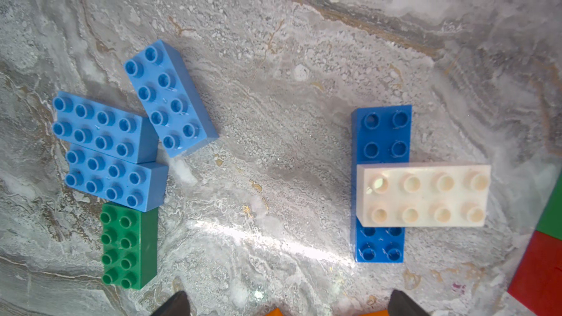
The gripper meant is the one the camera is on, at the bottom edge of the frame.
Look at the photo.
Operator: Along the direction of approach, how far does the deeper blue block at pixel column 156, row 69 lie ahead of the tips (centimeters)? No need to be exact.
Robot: 9 cm
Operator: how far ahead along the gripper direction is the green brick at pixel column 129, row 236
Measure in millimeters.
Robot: 62 mm
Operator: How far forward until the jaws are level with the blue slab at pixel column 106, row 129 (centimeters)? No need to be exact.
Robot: 8 cm
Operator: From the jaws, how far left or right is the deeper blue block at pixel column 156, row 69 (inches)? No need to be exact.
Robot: Left 3 in
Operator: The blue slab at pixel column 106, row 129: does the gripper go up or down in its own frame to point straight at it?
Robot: Up
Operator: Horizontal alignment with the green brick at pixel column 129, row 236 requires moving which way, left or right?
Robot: Left
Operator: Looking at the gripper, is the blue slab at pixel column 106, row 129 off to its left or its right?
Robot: Left
